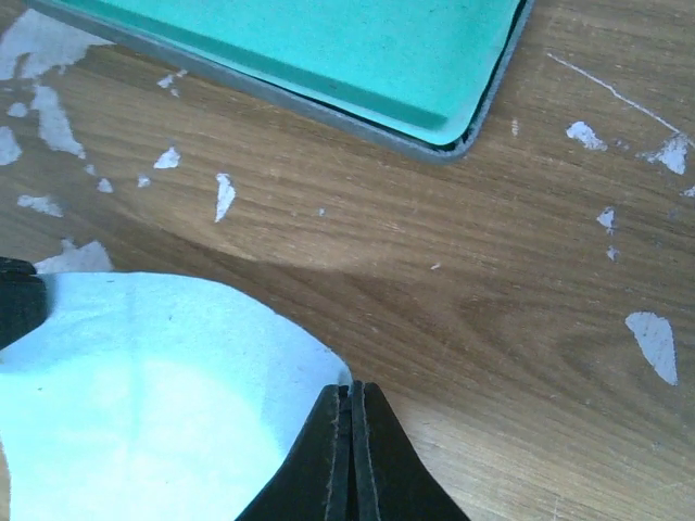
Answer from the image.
**I'd like to know the distance between the cloth @ column 141, row 380 and point column 416, row 103. In cm, please.**
Approximately 12.4 centimetres.

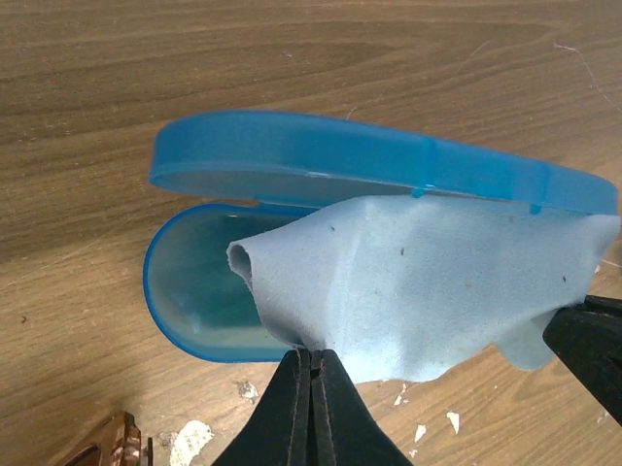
**I'd like to know the distance between point column 293, row 70 and the open bright blue oval case @ column 340, row 155. In cm, please.**
Approximately 8.7 centimetres.

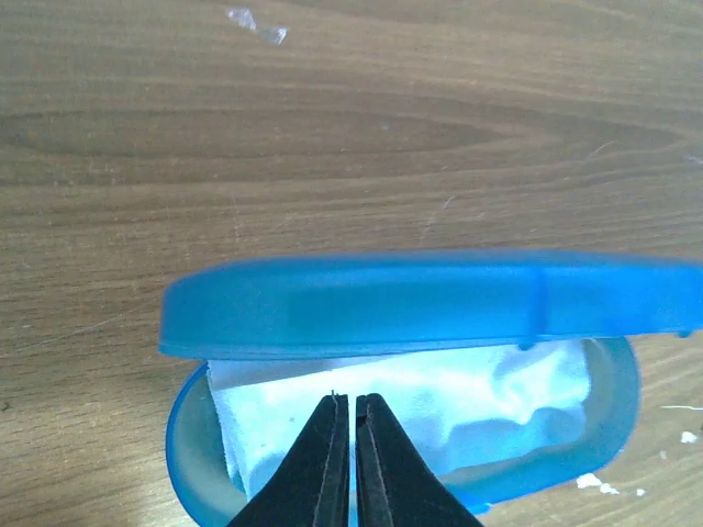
**I'd like to know the distance between point column 642, row 110 and the white cloth @ column 460, row 401. In cm, please.**
Approximately 15.6 centimetres.

